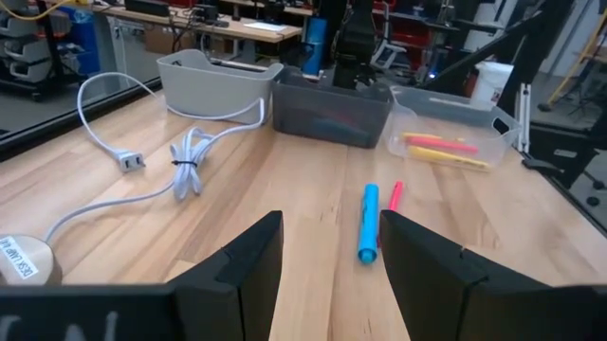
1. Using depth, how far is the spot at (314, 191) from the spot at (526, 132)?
50.1 centimetres.
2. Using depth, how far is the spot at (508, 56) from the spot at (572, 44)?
533.6 centimetres.
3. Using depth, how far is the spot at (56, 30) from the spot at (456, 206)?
338.8 centimetres.
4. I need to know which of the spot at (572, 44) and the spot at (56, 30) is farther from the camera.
The spot at (572, 44).
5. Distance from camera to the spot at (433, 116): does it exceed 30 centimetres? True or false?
True.
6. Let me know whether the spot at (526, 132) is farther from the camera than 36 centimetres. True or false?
True.
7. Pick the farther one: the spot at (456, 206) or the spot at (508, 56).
The spot at (508, 56).
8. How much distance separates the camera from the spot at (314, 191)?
38.5 centimetres.
